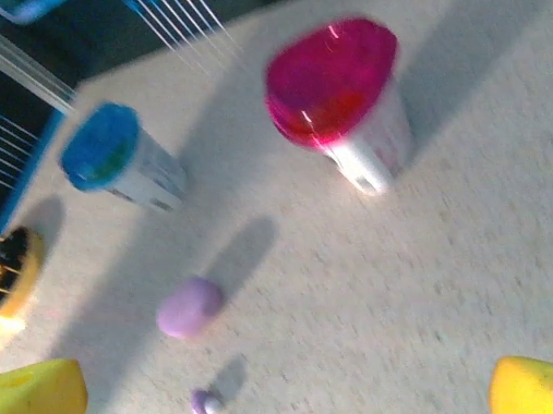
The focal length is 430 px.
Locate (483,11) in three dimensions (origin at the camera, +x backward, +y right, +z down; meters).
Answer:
(-0.374, 0.181, -0.171)

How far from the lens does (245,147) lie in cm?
46.3

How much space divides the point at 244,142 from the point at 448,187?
233 mm

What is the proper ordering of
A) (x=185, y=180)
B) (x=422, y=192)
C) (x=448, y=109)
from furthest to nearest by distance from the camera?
(x=185, y=180)
(x=448, y=109)
(x=422, y=192)

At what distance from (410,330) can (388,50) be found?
0.589 ft

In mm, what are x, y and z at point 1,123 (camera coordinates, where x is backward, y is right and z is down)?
(-792, -508, -154)

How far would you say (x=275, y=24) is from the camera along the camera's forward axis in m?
0.553

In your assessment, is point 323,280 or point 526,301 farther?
point 323,280

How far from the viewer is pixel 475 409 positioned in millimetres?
236

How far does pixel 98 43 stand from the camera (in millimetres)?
729

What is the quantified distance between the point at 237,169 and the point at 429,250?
0.227 meters

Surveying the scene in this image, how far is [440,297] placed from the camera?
0.907ft

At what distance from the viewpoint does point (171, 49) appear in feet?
2.259

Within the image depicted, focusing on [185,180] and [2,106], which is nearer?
[185,180]

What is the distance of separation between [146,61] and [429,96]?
0.519 metres

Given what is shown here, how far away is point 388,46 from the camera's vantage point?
26.8cm

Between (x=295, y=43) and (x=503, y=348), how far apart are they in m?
0.237

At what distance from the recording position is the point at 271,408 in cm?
30.3

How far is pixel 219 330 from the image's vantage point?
1.193ft

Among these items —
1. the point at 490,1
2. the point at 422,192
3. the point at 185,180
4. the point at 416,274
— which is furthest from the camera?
the point at 185,180

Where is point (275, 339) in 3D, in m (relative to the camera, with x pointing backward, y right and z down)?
(-0.330, -0.001, 0.103)

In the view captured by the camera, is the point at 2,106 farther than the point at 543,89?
Yes

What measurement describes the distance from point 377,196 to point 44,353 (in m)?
0.419
